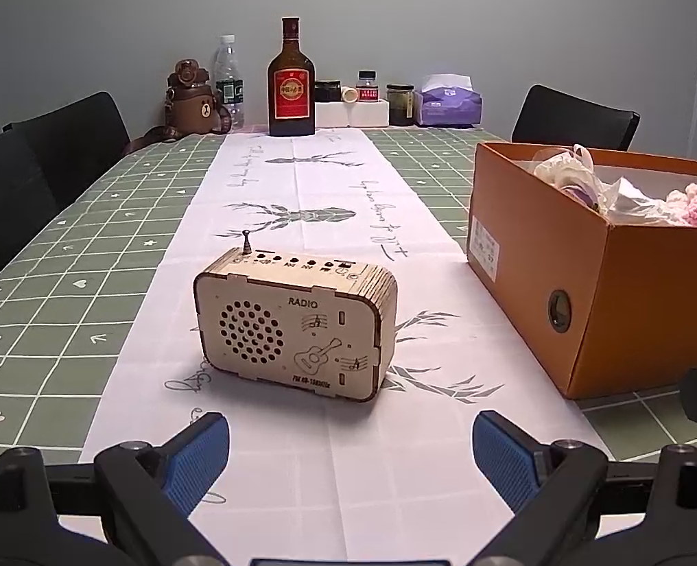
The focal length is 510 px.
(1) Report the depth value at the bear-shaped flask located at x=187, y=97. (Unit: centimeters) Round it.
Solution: 104 cm
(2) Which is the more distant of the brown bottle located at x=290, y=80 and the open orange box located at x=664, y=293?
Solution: The brown bottle
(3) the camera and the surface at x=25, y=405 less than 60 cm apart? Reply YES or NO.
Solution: YES
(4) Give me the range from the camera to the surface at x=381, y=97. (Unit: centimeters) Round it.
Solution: 118 cm
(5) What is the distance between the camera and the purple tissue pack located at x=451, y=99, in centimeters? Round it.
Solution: 114 cm
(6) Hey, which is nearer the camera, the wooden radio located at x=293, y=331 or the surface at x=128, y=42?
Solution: The wooden radio located at x=293, y=331
